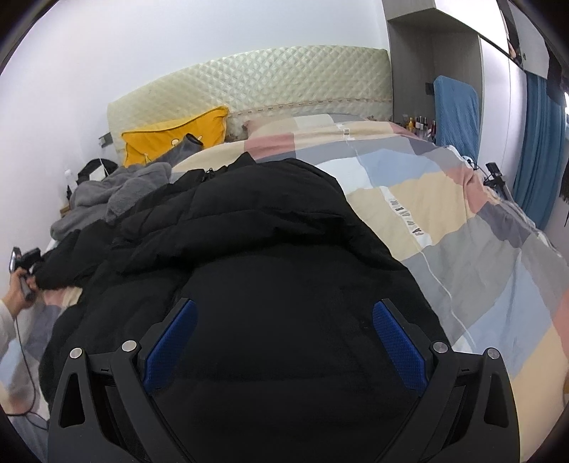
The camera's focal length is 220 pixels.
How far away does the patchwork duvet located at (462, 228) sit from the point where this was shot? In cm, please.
30.1
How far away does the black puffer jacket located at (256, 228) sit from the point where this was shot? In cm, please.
27.9
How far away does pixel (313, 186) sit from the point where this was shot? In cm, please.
32.2
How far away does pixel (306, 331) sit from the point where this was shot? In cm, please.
18.2
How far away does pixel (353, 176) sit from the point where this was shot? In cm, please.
52.2
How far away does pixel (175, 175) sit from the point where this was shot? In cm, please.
67.9
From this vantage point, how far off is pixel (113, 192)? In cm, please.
55.7
